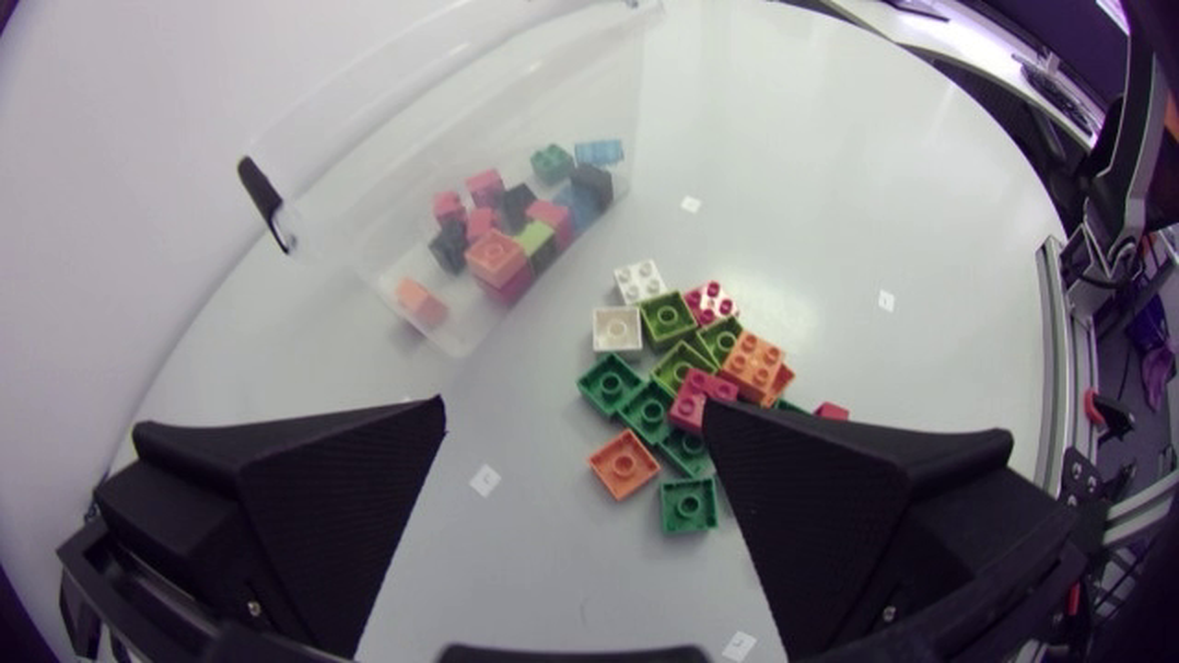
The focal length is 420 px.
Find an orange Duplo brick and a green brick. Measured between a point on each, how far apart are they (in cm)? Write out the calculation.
Orange Duplo brick: at (623, 463), depth ≈ 23.3 cm
Green brick: at (612, 380), depth ≈ 26.3 cm
Gap across the image ≈ 4.6 cm
Depth gap = 26.3 − 23.3 = 3.0 cm
Total distance = √(gap across the image² + depth gap²) = √(4.6² + 3.0²) = 5.5 cm
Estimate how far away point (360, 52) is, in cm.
45.3
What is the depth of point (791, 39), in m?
0.549
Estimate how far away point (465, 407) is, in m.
0.285
